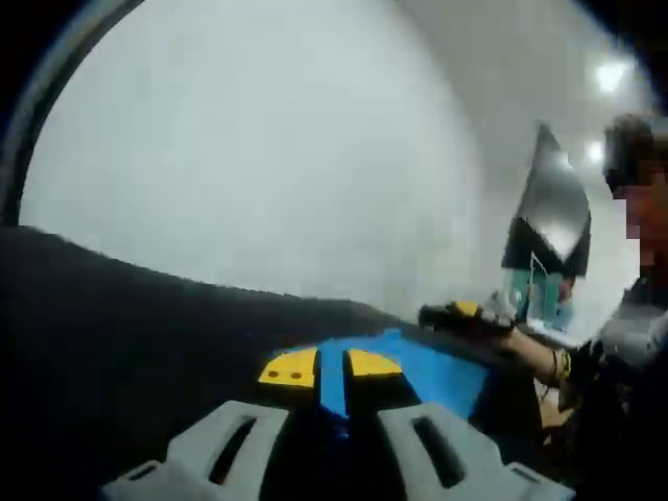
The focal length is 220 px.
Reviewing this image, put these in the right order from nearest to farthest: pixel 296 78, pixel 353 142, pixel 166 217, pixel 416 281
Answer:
pixel 166 217
pixel 296 78
pixel 353 142
pixel 416 281

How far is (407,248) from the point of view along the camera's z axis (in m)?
1.144

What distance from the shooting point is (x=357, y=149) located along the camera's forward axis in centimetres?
75.9

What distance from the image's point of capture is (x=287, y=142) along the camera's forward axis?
1.867ft

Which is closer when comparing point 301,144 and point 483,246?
point 301,144

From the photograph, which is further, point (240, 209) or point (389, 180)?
point (389, 180)

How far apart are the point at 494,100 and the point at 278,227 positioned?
1980 mm

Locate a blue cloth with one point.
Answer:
(438, 367)

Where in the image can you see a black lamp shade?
(548, 219)

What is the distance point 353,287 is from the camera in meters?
0.898

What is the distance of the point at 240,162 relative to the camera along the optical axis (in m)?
0.492

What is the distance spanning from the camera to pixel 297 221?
65.5 cm

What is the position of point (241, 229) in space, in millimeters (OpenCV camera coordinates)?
(-252, -56, 537)

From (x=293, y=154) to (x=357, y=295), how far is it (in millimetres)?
618

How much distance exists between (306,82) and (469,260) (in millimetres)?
2244

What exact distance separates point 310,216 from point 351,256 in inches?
9.93

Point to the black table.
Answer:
(125, 334)

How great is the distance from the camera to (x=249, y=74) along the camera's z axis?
42.6 centimetres

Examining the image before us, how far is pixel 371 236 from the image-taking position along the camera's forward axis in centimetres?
90.8

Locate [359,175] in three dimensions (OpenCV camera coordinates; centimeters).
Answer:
(8.1, -27.9, 79.1)
